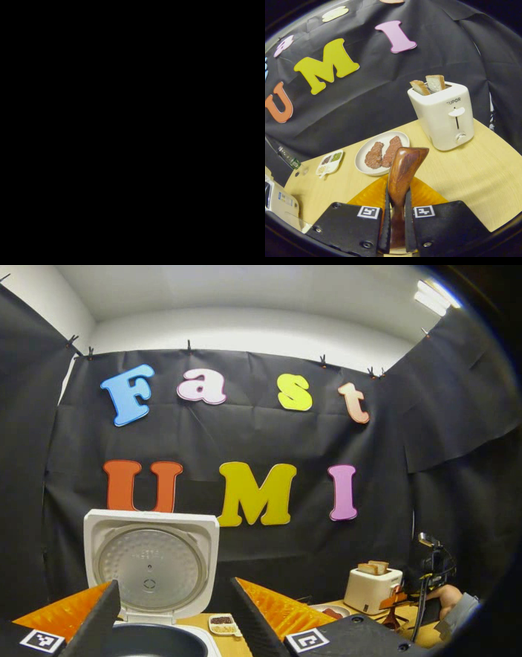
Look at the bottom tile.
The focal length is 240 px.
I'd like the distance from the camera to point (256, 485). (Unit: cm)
95.9
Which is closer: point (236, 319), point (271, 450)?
point (271, 450)
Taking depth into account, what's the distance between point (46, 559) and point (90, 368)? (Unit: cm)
106.6
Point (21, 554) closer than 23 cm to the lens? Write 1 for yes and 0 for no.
0
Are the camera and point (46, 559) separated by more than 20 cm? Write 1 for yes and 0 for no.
1
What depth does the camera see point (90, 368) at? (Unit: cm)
88.9
